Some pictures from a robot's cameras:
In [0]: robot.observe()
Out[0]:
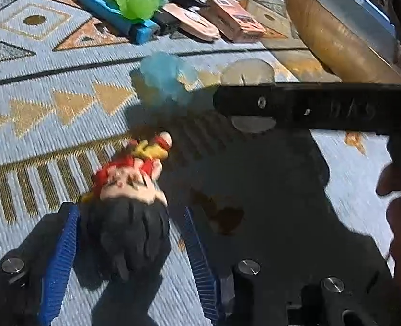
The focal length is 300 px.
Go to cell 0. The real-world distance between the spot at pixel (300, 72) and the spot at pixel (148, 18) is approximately 18 cm.
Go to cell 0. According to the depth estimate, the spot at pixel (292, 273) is 16 cm from the camera.
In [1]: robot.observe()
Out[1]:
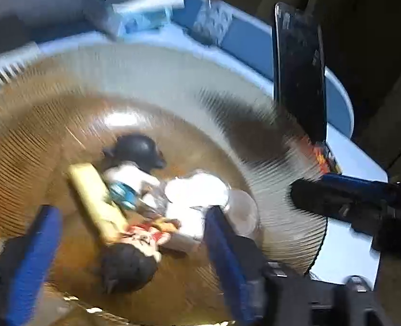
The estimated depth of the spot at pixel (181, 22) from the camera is 54 cm.
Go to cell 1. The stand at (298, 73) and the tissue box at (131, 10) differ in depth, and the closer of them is the stand.
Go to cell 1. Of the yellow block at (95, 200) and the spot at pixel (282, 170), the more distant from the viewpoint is the spot at pixel (282, 170).
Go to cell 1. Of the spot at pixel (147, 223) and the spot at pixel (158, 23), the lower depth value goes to the spot at pixel (147, 223).
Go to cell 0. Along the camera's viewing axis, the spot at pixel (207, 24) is 26 cm out.
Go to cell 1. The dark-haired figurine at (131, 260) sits 16 cm from the camera.
